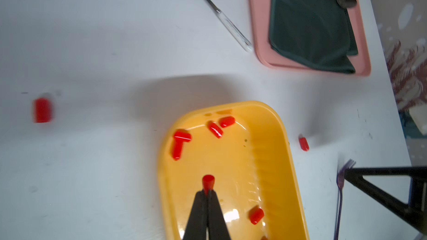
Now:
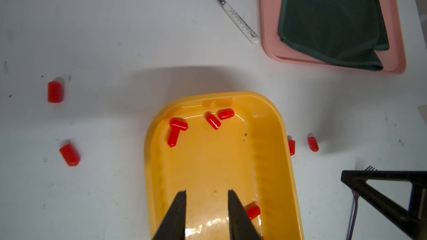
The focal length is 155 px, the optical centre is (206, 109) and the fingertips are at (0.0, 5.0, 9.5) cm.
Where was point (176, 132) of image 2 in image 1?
[180, 144]
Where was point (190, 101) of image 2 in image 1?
[196, 114]
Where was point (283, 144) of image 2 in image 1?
[285, 148]
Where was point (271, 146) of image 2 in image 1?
[272, 150]
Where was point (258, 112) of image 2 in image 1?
[258, 118]
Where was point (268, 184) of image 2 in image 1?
[270, 186]
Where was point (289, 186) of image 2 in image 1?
[292, 187]
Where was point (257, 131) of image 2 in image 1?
[258, 136]
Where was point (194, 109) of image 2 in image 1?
[197, 119]
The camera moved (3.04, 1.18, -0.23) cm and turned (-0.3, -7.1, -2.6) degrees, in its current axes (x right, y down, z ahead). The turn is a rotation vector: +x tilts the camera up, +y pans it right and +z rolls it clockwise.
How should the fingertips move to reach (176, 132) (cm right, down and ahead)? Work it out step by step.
Same point in image 1: (180, 144)
Lens distortion: small
With the camera's turn undone = (180, 144) rotated by (0.3, 7.1, 2.6) degrees = (198, 142)
Disparity in x = 198 − 176 = 22 px
Pixels from centre = 198 − 206 = -8 px
Depth = (focal length × move right − pixels from centre × move ahead) ÷ disparity = (155 × 3.04 − (-8) × (-0.23)) ÷ 22 = (471.2 − 1.84) ÷ 22 = 469.36 ÷ 22 = 21.3 cm
Right of the camera ≈ -4.1 cm
Down from the camera ≈ 2.9 cm
From the fingertips = (right, down, depth) − fingertips = (-4.1, 2.9, 21.3) − (0.0, 5.0, 9.5) = (-4.1, -2.1, 11.8) cm
If I closed now, would that point be between the fingertips? no
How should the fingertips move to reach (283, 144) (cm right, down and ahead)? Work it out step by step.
Same point in image 1: (285, 148)
Lens distortion: small
With the camera's turn undone = (285, 148) rotated by (0.3, 7.1, 2.6) degrees = (309, 154)
Disparity in x = 309 − 283 = 26 px
Pixels from centre = 309 − 206 = 103 px
Depth = (focal length × move right − pixels from centre × move ahead) ÷ disparity = (155 × 3.04 − 103 × (-0.23)) ÷ 26 = (471.2 − (-23.69)) ÷ 26 = 494.89 ÷ 26 = 19.0 cm
Right of the camera ≈ 9.4 cm
Down from the camera ≈ 4.0 cm
From the fingertips = (right, down, depth) − fingertips = (9.4, 4.0, 19.0) − (0.0, 5.0, 9.5) = (9.4, -1.0, 9.5) cm
If I closed now, would that point be between the fingertips? no
